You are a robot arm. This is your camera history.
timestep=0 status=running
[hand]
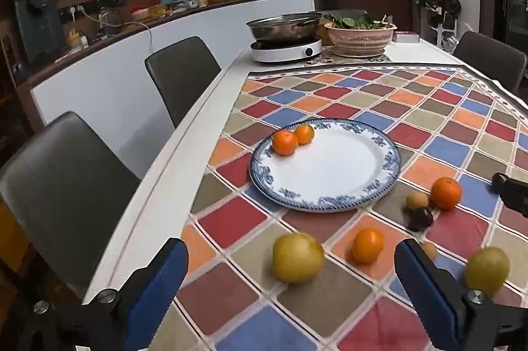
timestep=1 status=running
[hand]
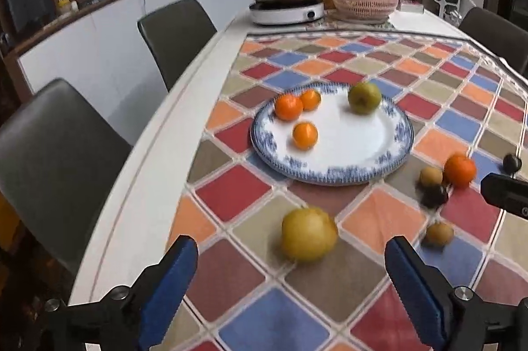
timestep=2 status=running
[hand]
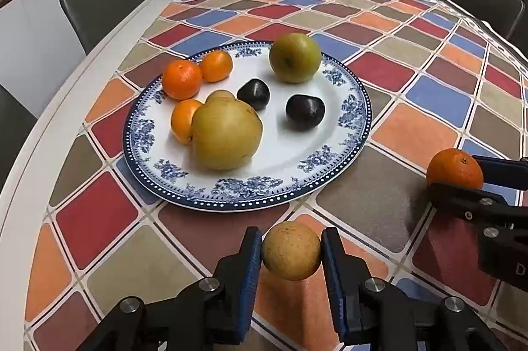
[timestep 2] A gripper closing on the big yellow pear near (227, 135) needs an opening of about 4.7 centimetres.
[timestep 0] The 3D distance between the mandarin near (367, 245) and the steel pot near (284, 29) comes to 73.2 centimetres.
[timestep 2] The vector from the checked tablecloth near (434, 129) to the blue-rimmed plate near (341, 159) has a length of 10.7 centimetres.
